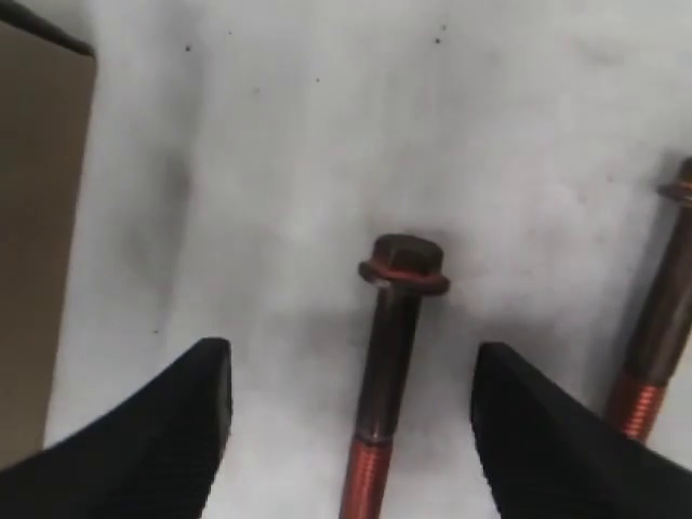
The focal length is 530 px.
Q1. Checking: how far is the bolt seen at (394, 324) from the spot at (196, 228)?
A1. about 56 millimetres

Q2. what is distance of the bolt seen at (394, 324) to the camera
A2. about 123 millimetres

Q3. How far into the scene is the spot at (393, 366), counting from the camera?
A3. about 123 millimetres

Q4. Length of the straight line joining the spot at (393, 366) and the spot at (673, 218)?
A4. about 72 millimetres

Q5. Could you tell me how far apart the spot at (393, 67) and the spot at (570, 131) really are?
A5. about 44 millimetres

Q6. Could you estimate how far the spot at (570, 131) is from the camera?
A6. about 124 millimetres

Q7. Camera-to-spot at (231, 222) range?
A7. about 135 millimetres

